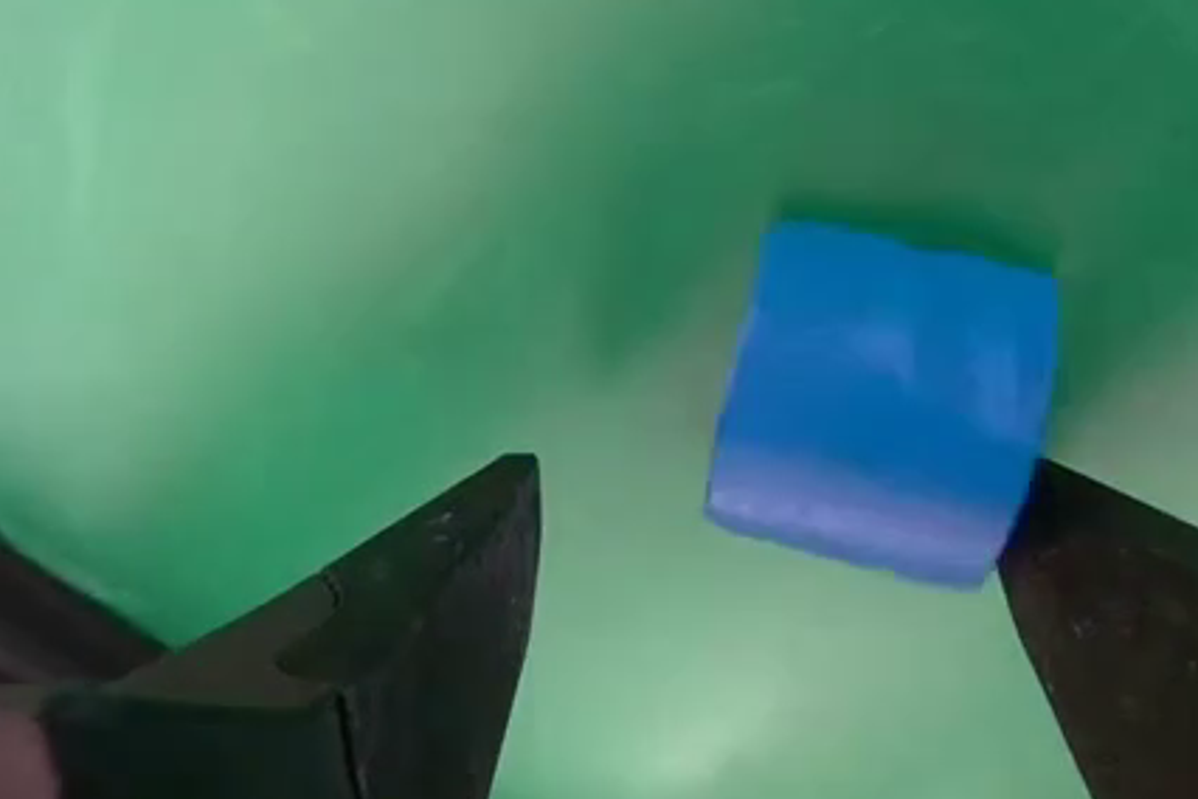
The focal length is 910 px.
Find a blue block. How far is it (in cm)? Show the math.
Location: (878, 445)
Edge pixels: (848, 562), (925, 251)
Size in the image = √((925 − 848)² + (562 − 251)²) = 320 px
Physical size ≈ 3.0 cm
Distance = focal length × physical size / size in the image = 910 × 3.0 / 320 = 8.5 cm
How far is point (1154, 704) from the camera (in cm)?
7.4
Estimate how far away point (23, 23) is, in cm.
9.9
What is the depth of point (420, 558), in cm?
7.6
